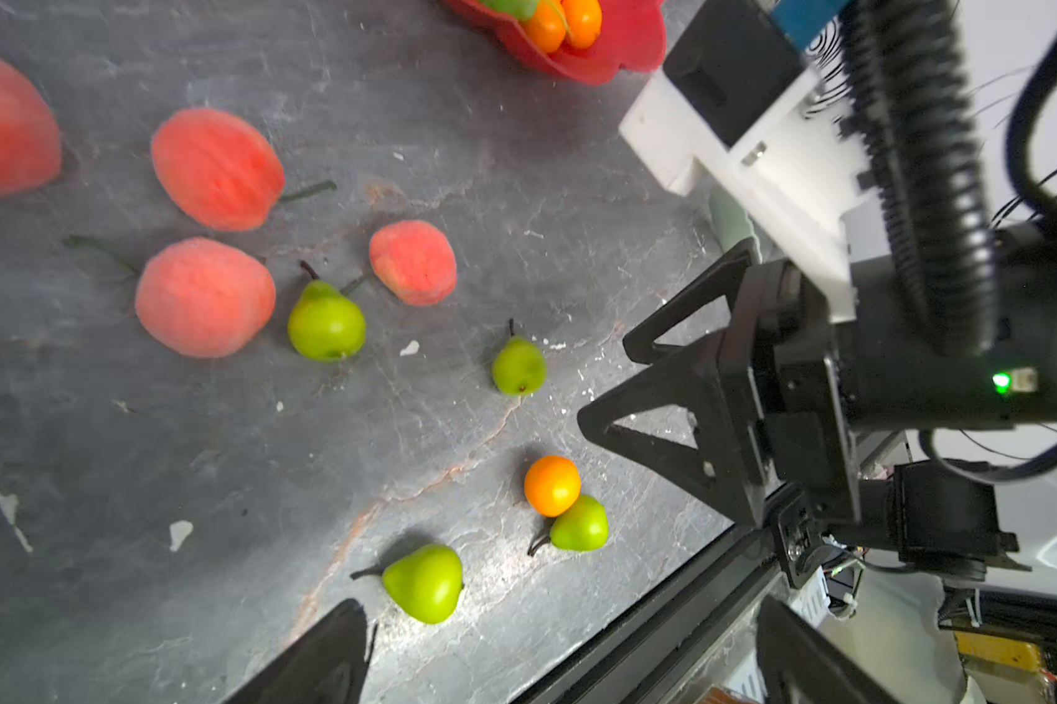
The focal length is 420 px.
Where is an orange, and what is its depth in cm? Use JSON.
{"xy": [552, 477], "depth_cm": 23.5}
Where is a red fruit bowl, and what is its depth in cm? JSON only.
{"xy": [631, 42], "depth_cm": 32.2}
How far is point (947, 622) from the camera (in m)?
0.591
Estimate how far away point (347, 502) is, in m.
0.198
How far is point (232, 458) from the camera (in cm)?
17.6
